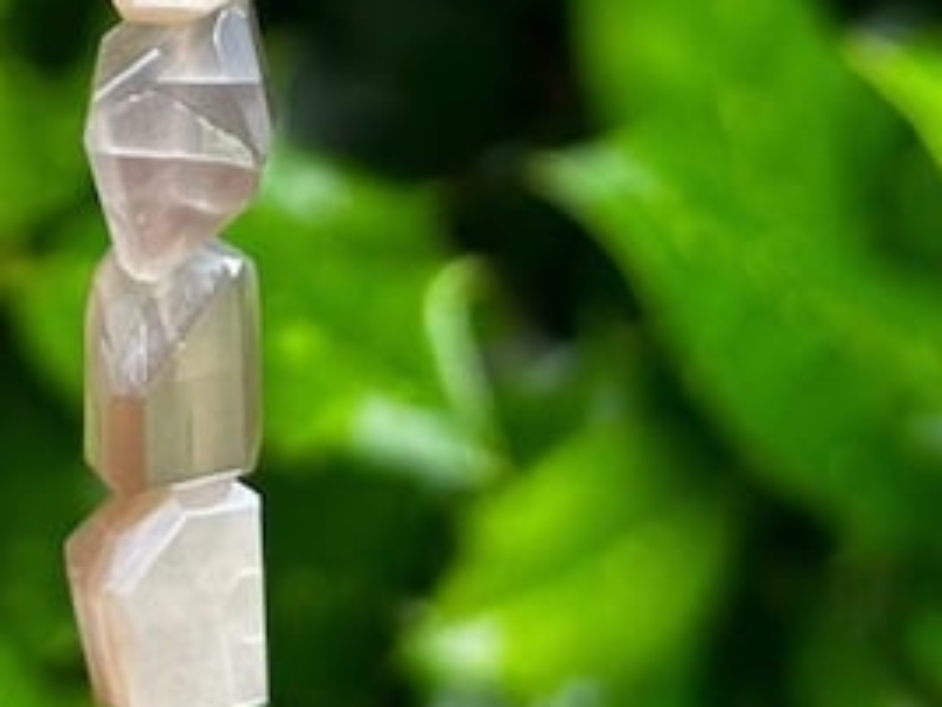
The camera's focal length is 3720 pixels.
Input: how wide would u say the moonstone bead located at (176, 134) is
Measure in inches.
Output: Around 0.3 inches
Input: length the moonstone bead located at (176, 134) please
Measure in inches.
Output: Around 0.5 inches
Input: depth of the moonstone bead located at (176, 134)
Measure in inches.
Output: Around 7.2 inches
